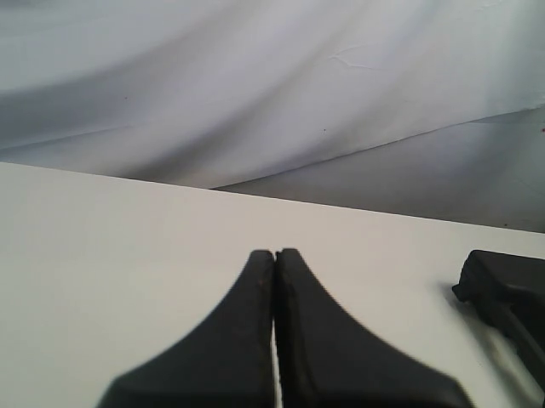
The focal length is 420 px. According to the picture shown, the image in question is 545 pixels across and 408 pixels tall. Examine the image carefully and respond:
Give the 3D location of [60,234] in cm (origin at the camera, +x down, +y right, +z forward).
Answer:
(6.1, -26.2, 52.4)

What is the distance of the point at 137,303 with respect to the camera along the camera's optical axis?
0.432 metres

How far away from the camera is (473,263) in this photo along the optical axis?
20.21 inches

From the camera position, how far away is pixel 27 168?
68.1 centimetres

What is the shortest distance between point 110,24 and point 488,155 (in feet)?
2.852

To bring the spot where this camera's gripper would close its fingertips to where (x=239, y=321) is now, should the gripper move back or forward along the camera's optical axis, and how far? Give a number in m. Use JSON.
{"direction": "back", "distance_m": 0.042}

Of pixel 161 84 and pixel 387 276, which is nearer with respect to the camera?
pixel 387 276

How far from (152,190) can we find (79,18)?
0.418m

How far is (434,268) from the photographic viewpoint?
23.10 inches

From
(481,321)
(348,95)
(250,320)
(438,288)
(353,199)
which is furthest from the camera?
(353,199)

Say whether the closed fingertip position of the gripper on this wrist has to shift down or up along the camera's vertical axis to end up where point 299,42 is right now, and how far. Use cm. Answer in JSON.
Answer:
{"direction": "up", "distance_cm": 32.4}

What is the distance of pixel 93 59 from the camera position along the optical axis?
85.4 cm

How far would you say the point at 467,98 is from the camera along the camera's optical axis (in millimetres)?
918

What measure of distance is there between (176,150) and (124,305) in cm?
54.1

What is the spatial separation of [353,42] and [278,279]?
844mm

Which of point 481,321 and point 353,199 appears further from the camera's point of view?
point 353,199

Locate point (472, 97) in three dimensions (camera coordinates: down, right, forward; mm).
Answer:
(-191, 436, 917)

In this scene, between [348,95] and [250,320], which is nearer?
[250,320]

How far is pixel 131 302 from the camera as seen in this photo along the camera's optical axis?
0.432 m

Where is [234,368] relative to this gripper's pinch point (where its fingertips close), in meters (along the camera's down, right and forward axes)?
(-0.006, -0.007, -0.060)

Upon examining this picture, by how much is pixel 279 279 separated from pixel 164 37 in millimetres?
841

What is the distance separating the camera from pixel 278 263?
106mm

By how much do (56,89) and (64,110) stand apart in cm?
4.3

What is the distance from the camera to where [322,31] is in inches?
33.56

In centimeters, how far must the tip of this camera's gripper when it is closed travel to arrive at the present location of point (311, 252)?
46.2

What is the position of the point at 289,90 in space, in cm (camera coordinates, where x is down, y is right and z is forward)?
(-20.2, 4.0, 89.1)

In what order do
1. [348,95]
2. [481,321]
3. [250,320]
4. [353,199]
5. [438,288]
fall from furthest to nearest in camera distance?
[353,199] → [348,95] → [438,288] → [481,321] → [250,320]
